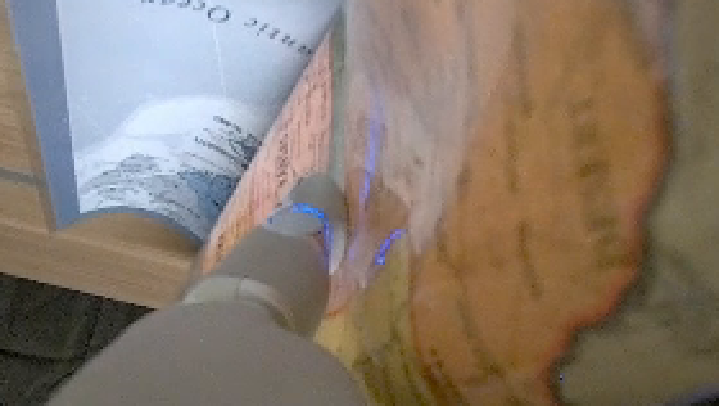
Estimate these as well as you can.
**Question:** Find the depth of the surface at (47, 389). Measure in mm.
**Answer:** Along the camera's viewing axis, the surface at (47, 389) is 644 mm out.

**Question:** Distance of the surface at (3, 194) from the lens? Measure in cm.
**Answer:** The surface at (3, 194) sits 38.6 cm from the camera.

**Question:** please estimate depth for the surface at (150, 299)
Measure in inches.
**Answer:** Along the camera's viewing axis, the surface at (150, 299) is 22.1 in out.

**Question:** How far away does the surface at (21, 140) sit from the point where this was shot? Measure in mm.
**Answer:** Relative to the camera, the surface at (21, 140) sits at a depth of 311 mm.

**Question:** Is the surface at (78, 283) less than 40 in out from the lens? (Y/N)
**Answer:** Y

